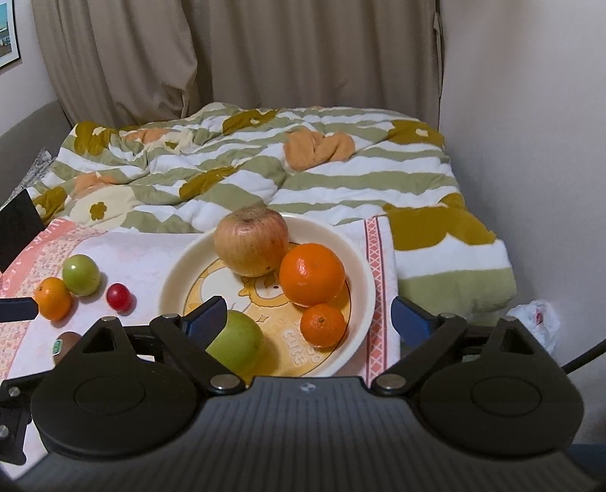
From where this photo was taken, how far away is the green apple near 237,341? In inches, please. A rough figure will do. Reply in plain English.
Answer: The estimated depth of the green apple near 237,341 from the camera is 7 in.
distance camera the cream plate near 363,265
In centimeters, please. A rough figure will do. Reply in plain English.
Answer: From the lens, the cream plate near 363,265 is about 25 cm away.
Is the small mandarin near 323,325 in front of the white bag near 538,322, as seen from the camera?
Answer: yes
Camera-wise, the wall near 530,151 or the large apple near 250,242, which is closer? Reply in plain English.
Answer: Of the wall near 530,151 and the large apple near 250,242, the camera is closer to the large apple.
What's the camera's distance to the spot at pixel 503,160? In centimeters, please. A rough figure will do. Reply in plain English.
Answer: The depth of the spot at pixel 503,160 is 65 cm.
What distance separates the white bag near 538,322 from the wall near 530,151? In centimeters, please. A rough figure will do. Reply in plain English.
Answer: The estimated distance from the wall near 530,151 to the white bag near 538,322 is 40 cm.
